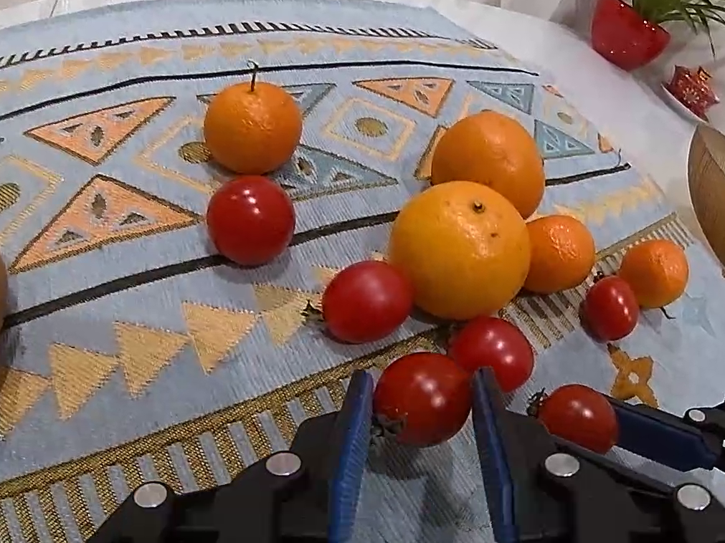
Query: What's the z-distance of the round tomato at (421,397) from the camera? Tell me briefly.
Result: That's 4.5 inches.
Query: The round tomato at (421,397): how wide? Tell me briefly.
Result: 1.1 inches, roughly.
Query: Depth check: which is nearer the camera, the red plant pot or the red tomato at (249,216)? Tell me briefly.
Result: Closer: the red tomato
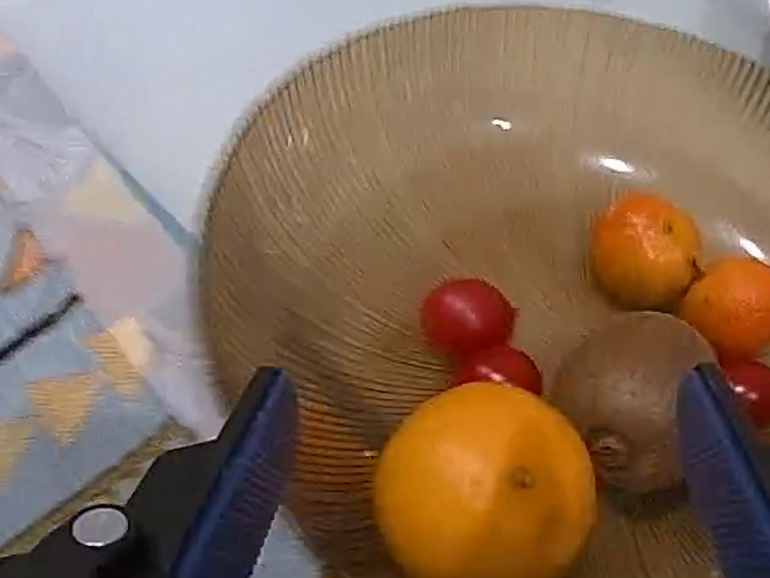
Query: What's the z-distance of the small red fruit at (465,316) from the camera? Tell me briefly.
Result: That's 9.9 inches.
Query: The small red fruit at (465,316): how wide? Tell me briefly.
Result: 1.2 inches, roughly.
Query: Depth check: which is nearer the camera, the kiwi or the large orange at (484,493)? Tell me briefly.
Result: Closer: the large orange
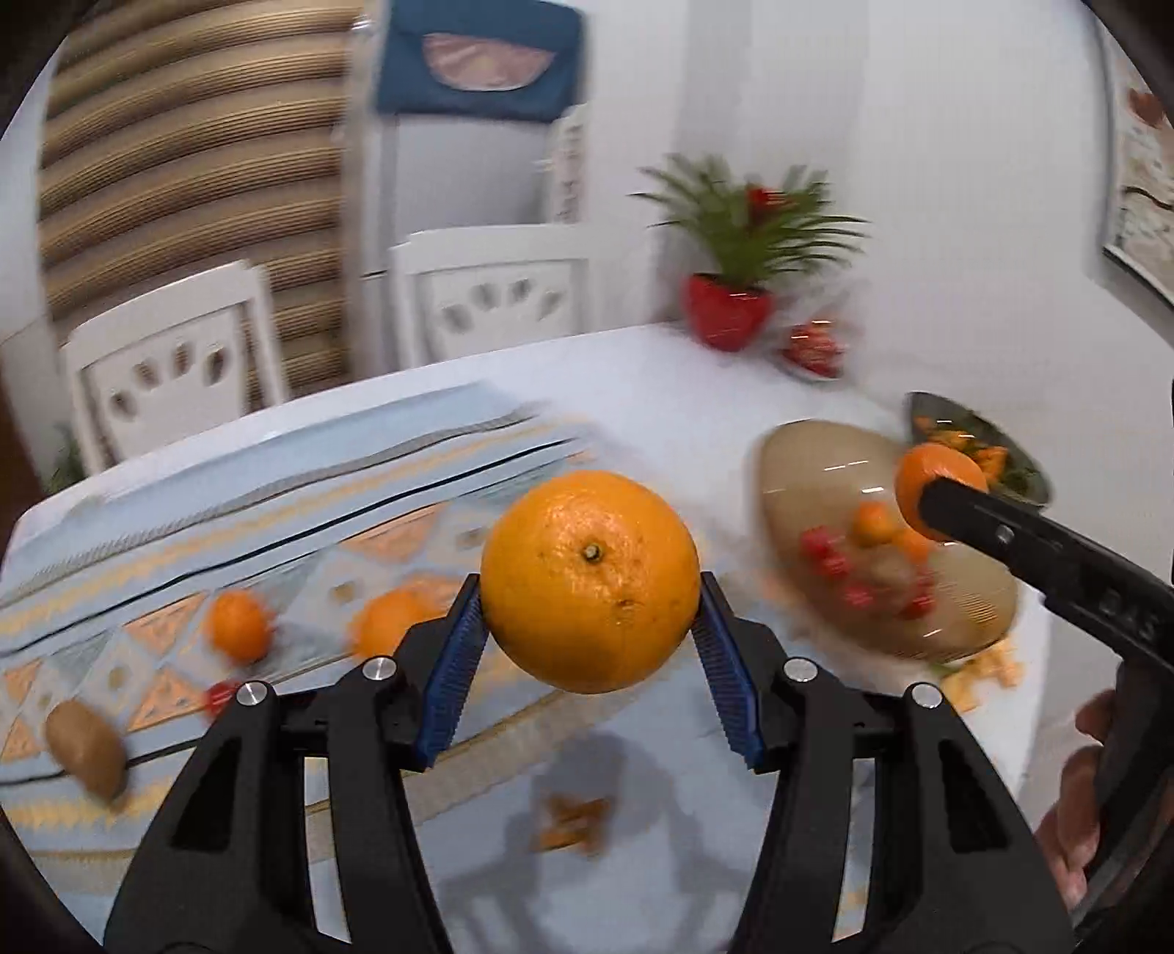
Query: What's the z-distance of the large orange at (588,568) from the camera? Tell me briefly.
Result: That's 3.6 inches.
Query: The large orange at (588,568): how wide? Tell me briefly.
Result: 2.1 inches, roughly.
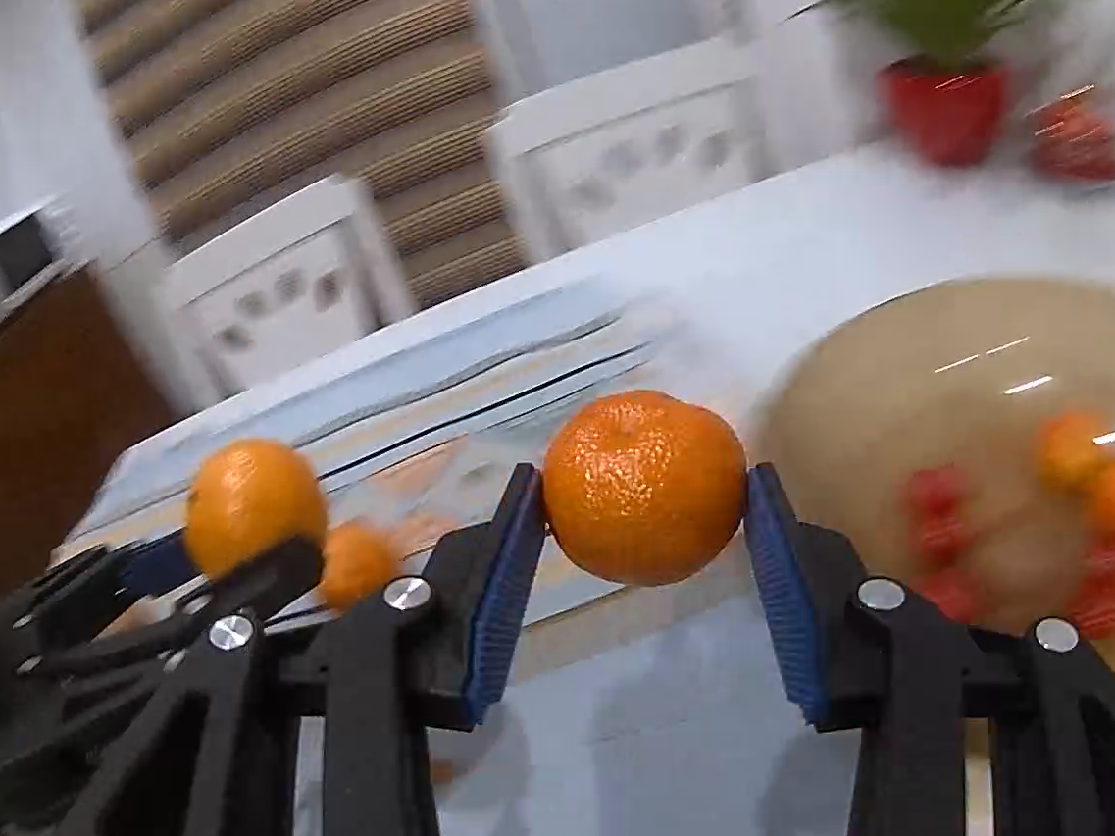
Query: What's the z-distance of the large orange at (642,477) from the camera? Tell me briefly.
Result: That's 4.5 inches.
